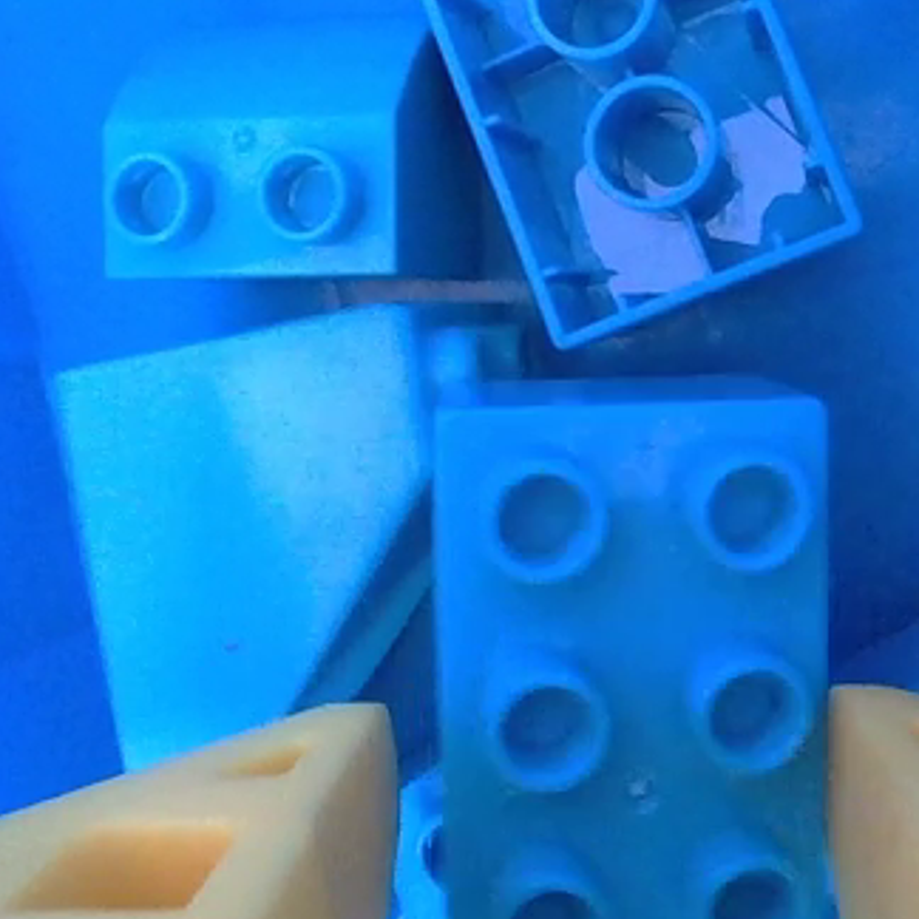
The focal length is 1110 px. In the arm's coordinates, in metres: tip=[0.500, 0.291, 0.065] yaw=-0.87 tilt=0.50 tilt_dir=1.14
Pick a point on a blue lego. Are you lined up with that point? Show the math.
Blue lego: at (631, 531)
Where the gripper would land: (606, 746)
Error right in the picture ≈ 0.005 m
Error up in the picture ≈ 0.020 m
Picture right, in the arm's axes = (cos(yaw), sin(yaw)) = (cos(-0.87), sin(-0.87)) = (0.645, -0.764)
Picture up, in the arm's axes = (-sin(yaw), cos(yaw)) = (0.764, 0.645)
Move = error right × picture right + error up × picture up = 0.005 × (0.645, -0.764) + 0.020 × (0.764, 0.645) = (0.019, 0.009) m
New position = tip + move = (0.500, 0.291) + (0.019, 0.009) = (0.519, 0.300) m
Length of the move = √(0.019² + 0.009²) = 0.021 m
Lined up (within 0.02 m)? 0.021 ≥ 0.02, so no
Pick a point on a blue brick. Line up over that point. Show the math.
Blue brick: at (285, 154)
Where the gripper would land: (606, 746)
Error right in the picture ≈ -0.031 m
Error up in the picture ≈ 0.052 m
Picture right, in the arm's axes = (cos(yaw), sin(yaw)) = (cos(-0.87), sin(-0.87)) = (0.645, -0.764)
Picture up, in the arm's axes = (-sin(yaw), cos(yaw)) = (0.764, 0.645)
Move = error right × picture right + error up × picture up = -0.031 × (0.645, -0.764) + 0.052 × (0.764, 0.645) = (0.020, 0.057) m
New position = tip + move = (0.500, 0.291) + (0.020, 0.057) = (0.520, 0.348) m
Length of the move = √(0.020² + 0.057²) = 0.060 m
Lined up before the move (within 0.02 m)? 0.060 ≥ 0.02, so no
